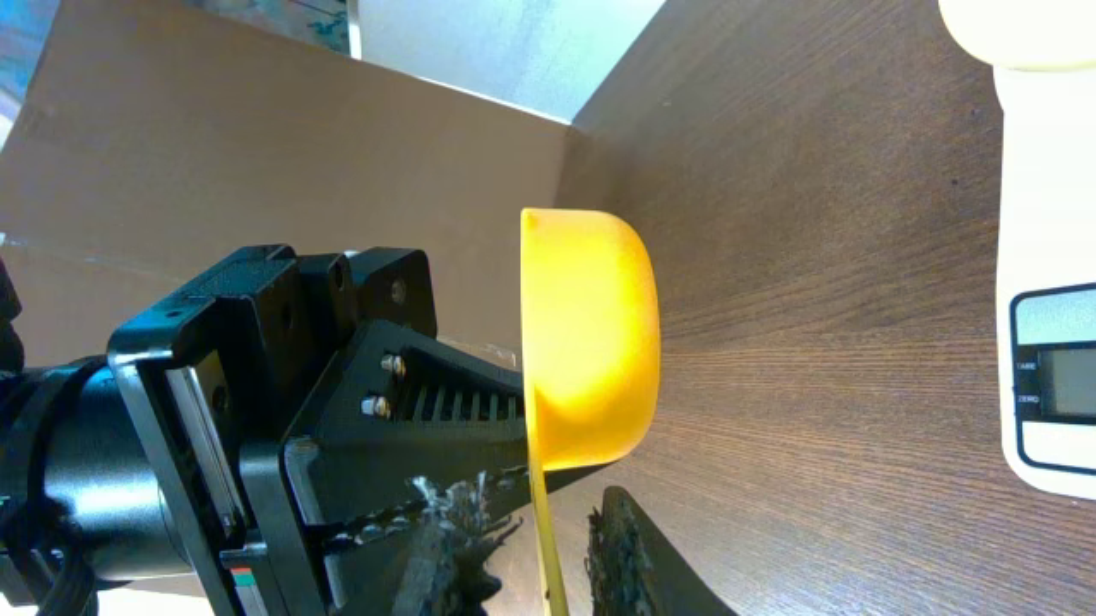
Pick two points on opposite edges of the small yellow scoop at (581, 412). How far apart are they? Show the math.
Physical size ≈ 2.6 cm
Opposite edges: (526, 412), (653, 412)
Size in the image = 653 - 526 = 127 px
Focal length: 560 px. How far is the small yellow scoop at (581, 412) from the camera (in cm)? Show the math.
Distance from the camera = focal length * physical size / size in the image = 560 * 2.6 / 127 = 11.5 cm
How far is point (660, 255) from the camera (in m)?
0.50
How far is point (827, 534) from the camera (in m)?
0.26
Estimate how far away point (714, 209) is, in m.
0.43
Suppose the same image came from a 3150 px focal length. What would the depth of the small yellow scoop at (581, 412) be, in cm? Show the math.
Distance from the camera = focal length * physical size / size in the image = 3150 * 2.6 / 127 = 64.5 cm
